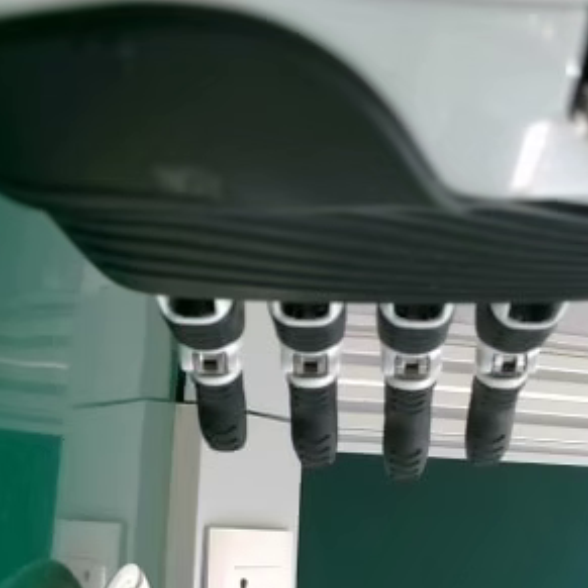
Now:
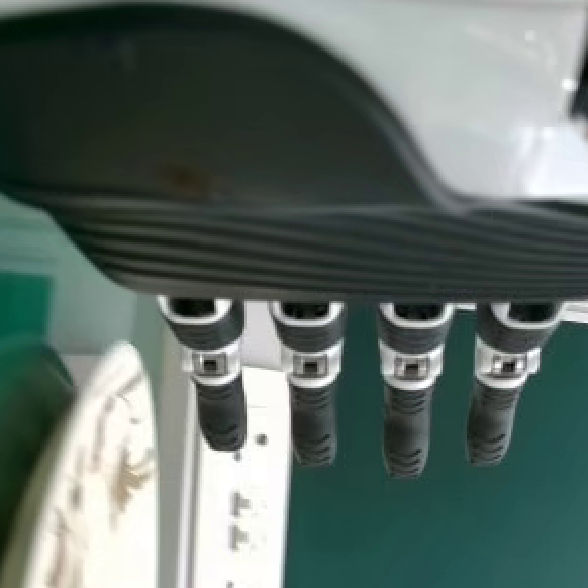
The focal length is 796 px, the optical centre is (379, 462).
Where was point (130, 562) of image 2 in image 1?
out of view
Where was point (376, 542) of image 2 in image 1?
out of view
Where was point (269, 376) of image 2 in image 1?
[271, 536]
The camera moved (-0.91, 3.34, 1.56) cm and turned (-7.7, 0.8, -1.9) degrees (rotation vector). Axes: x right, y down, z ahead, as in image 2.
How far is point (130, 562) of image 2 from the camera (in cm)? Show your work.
In image 1: out of view, so can't triangulate
Depth by eye ≈ 33.6 cm
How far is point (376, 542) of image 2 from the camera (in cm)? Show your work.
In image 1: out of view, so can't triangulate
Depth by eye ≈ 59.5 cm
